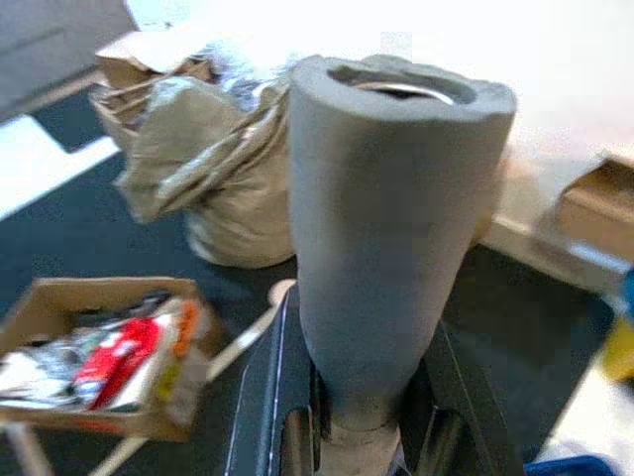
Is the grey foam grip at [390, 228] nearer to the point the photo was taken from than point [265, 253]? Yes or no?
=> Yes
Is point [431, 428] set back farther from the camera than point [134, 69]? Yes or no?
=> No
Say whether point [184, 70] is located less than 500 mm from the camera that shot this. Yes or no?
=> No
What's the range from the camera to point [438, 385]?
=> 66 mm
Compute the depth of point [263, 240] in camera coordinates.
=> 1009 mm
What distance separates point [305, 416] from the camera?
=> 61 mm
